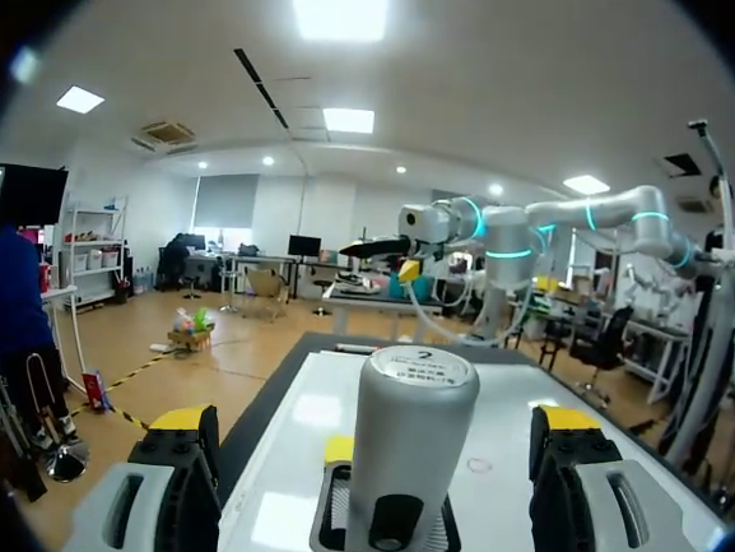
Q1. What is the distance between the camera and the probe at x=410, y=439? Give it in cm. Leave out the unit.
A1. 8

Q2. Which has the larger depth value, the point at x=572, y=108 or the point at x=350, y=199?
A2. point at x=350, y=199

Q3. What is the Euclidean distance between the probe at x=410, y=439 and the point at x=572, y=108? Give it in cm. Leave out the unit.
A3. 293

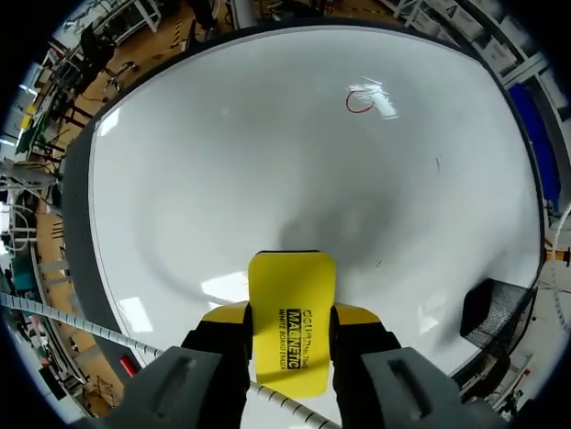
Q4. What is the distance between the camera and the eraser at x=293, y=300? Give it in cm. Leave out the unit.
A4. 9

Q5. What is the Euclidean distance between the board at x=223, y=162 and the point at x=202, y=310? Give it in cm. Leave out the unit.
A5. 14

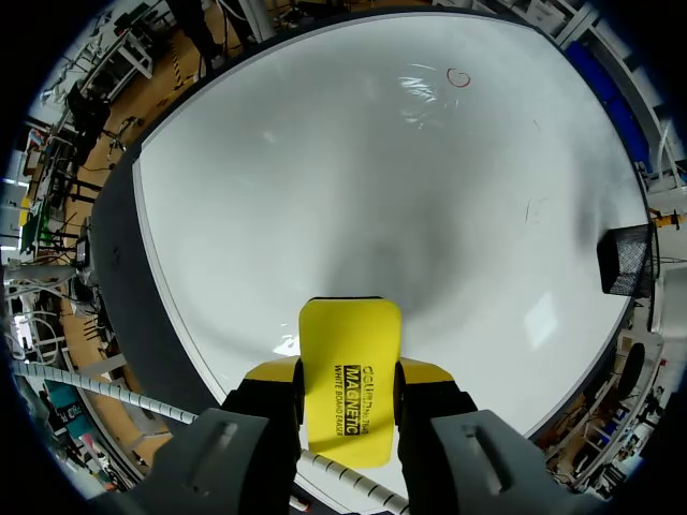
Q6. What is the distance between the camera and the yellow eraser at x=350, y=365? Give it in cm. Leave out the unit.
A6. 9

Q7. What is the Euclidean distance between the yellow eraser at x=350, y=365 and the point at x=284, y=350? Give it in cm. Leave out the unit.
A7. 9

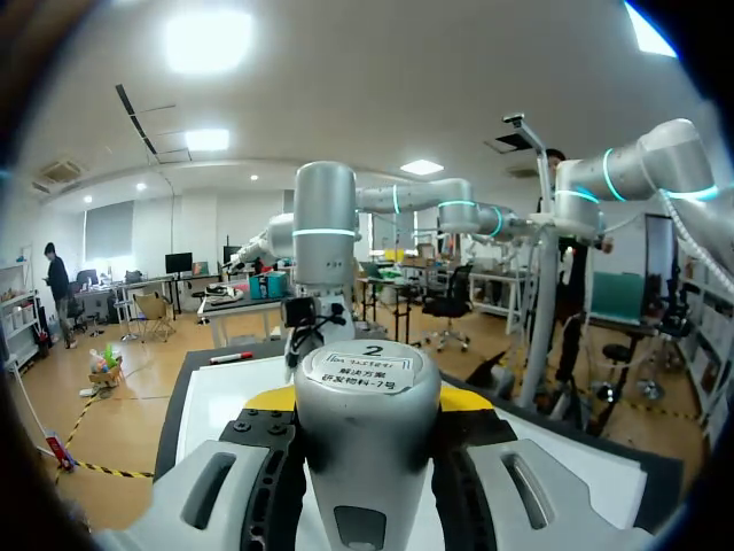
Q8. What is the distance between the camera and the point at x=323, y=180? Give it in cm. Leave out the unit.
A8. 33

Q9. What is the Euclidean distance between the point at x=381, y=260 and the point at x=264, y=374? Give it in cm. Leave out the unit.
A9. 474

